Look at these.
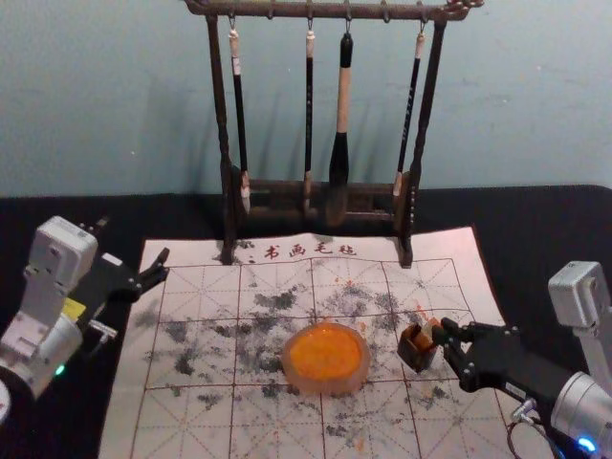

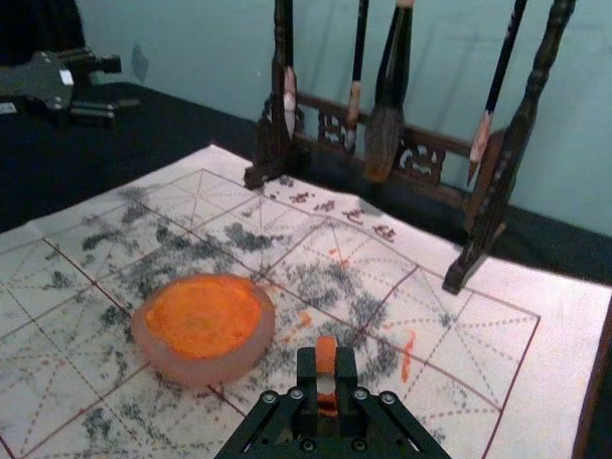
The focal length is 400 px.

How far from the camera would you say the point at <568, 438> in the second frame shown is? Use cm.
22.7 centimetres
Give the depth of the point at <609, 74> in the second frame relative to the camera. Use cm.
34.3 centimetres
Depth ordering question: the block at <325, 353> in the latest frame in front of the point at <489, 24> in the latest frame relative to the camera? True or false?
True
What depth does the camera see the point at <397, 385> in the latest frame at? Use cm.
25.4 centimetres
